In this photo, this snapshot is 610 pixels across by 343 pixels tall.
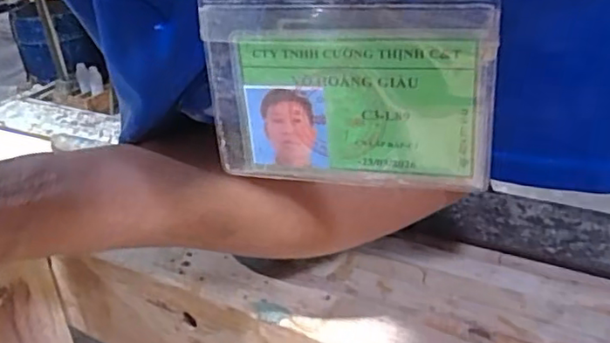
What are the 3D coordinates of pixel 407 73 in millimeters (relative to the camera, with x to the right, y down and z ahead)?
(35, -34, 200)

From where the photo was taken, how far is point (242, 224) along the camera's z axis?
0.308 meters

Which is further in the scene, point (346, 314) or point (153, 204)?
point (346, 314)

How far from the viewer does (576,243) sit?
0.399 metres

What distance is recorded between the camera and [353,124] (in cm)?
21.6

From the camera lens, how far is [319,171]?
229 millimetres

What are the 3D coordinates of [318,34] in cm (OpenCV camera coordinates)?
(0.5, -4.7, 20.0)

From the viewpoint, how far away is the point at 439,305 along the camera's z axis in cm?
35.8

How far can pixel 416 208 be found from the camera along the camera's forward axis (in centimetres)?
30.7

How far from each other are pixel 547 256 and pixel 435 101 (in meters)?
0.235

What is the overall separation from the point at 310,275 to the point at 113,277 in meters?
0.144

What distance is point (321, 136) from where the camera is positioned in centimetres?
22.1

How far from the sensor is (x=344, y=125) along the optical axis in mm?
217

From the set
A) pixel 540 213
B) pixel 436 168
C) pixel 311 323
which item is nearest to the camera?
pixel 436 168

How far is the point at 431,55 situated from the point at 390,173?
1.92 inches

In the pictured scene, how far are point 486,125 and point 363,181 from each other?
50 millimetres

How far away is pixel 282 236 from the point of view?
0.307 metres

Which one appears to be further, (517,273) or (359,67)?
(517,273)

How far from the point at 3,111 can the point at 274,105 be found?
1.987ft

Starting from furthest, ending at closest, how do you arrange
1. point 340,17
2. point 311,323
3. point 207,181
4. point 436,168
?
point 311,323
point 207,181
point 436,168
point 340,17

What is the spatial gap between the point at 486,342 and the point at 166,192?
0.605 ft

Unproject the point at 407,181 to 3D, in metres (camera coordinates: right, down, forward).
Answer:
(0.037, 0.003, 0.222)

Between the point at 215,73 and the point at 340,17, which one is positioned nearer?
the point at 340,17
